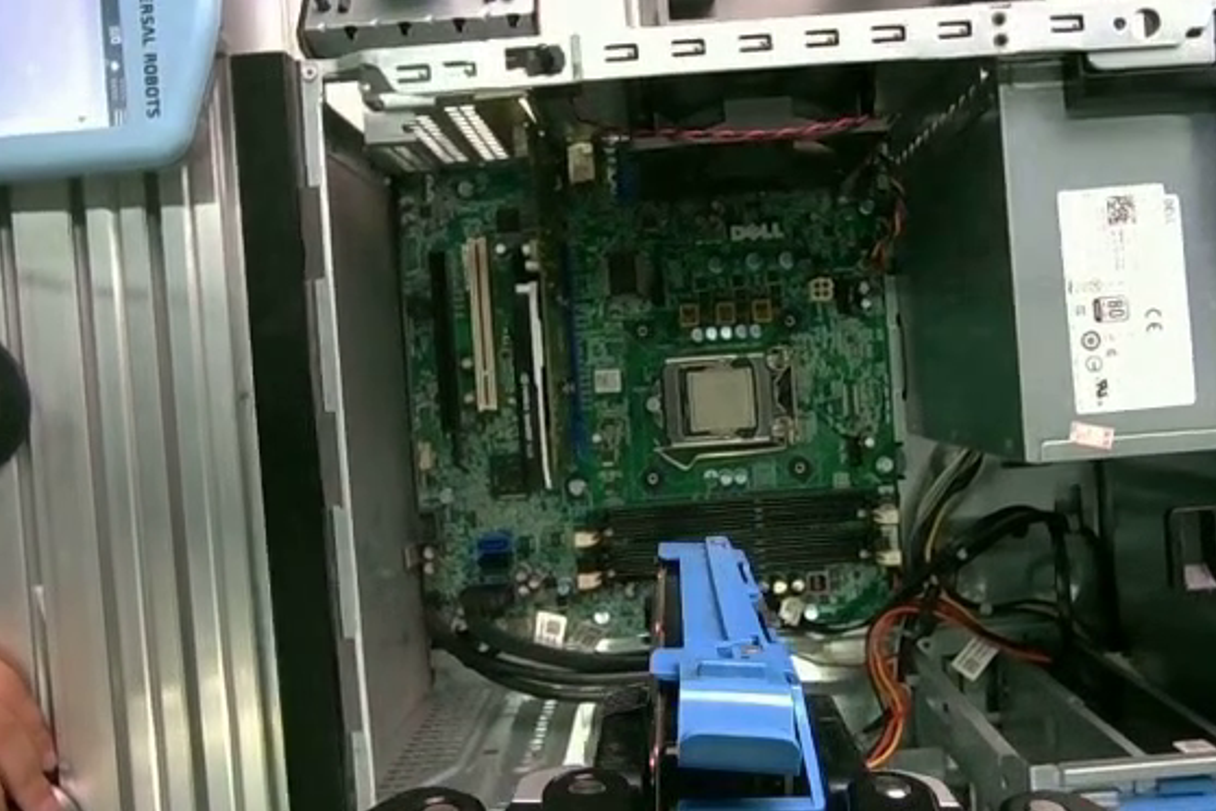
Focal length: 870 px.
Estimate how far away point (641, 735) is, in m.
0.134
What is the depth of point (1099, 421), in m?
0.297
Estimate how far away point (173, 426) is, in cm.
45.2
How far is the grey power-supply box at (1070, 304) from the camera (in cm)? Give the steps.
True size ~ 13.7 cm
Endpoints: (1054, 63), (1081, 457)
Size in pixels = sqrt((1081 - 1054)**2 + (457 - 63)**2) = 395 px
Distance = focal length * true size / size in pixels = 870 * 13.7 / 395 = 30.2 cm
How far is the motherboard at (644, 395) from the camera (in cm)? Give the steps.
True size ~ 24.5 cm
Endpoints: (410, 395), (896, 395)
Size in pixels = 896 - 410 = 486 px
Distance = focal length * true size / size in pixels = 870 * 24.5 / 486 = 43.9 cm
